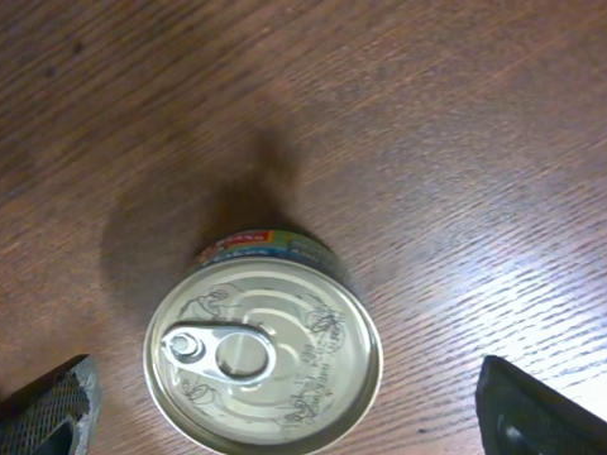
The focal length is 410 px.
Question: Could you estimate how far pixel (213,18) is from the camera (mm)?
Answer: Pixel (213,18) sits about 132 millimetres away.

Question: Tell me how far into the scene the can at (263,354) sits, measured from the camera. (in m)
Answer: 0.134 metres.

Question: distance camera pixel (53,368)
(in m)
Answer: The camera is 0.166 metres from pixel (53,368).

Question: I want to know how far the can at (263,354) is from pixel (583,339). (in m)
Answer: Just about 0.134 metres.

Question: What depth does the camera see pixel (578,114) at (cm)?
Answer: That's 14.5 centimetres.

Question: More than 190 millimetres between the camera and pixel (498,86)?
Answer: No

